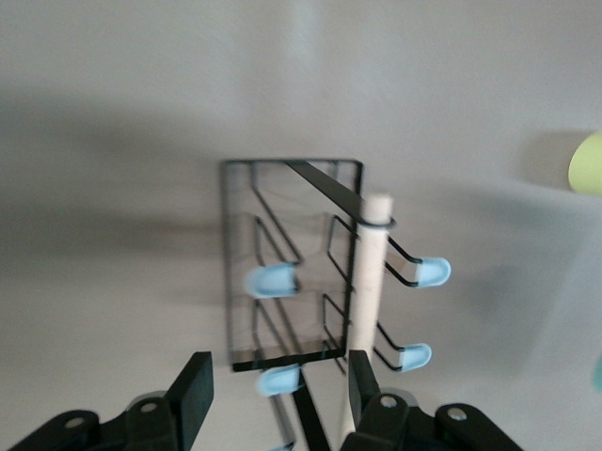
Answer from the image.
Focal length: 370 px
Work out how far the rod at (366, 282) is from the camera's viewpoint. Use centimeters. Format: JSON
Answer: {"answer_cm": 17.1}
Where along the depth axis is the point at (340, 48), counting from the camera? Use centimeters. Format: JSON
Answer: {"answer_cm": 31.9}
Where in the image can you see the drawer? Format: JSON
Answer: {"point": null}
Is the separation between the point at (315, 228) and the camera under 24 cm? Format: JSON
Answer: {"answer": false}
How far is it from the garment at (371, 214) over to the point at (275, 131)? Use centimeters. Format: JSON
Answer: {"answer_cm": null}
